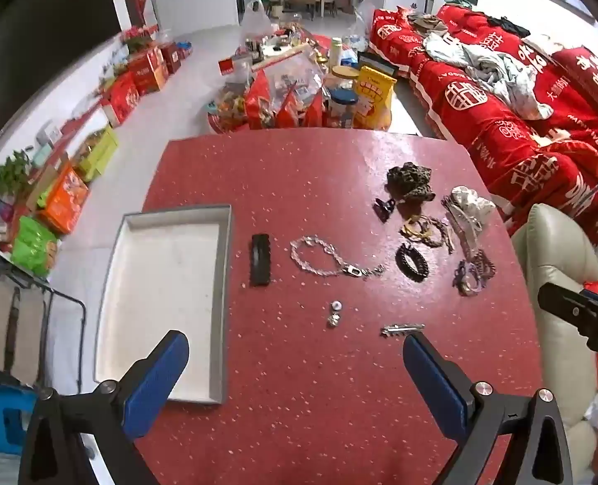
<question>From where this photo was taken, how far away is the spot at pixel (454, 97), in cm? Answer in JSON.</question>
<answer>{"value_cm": 109.2}</answer>
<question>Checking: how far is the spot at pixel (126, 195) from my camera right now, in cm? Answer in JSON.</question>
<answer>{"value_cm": 117.6}</answer>
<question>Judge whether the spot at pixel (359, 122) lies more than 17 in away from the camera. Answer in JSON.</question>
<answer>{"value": true}</answer>
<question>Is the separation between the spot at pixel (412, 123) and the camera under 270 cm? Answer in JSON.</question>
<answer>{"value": true}</answer>
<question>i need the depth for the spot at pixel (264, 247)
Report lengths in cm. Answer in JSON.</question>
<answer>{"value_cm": 38.4}</answer>
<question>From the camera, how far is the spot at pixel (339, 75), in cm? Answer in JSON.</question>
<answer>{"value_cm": 76.9}</answer>
